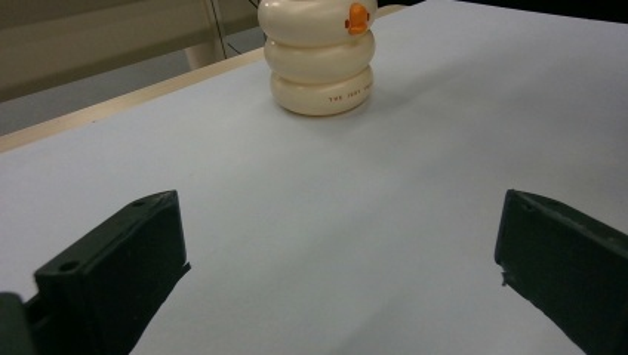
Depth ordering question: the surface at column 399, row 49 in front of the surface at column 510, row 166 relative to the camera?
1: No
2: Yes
1: No
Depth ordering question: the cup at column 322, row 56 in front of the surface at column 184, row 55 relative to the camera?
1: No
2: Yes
2: Yes
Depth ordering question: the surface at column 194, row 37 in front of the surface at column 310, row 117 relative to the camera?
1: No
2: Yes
1: No
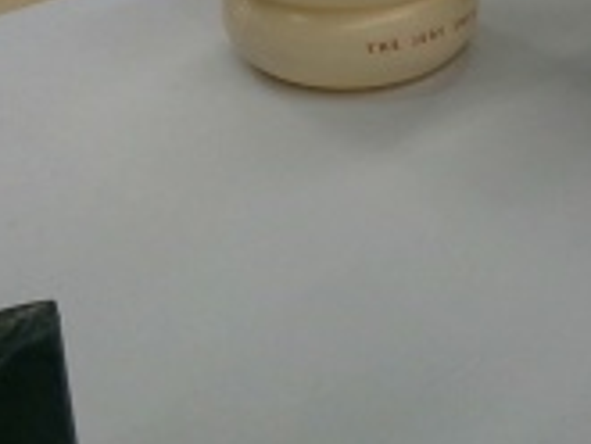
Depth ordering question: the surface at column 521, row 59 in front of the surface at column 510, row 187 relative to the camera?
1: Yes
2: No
2: No
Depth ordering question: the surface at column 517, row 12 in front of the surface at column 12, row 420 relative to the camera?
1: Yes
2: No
2: No
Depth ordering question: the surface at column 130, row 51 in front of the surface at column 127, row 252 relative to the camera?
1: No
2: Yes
1: No
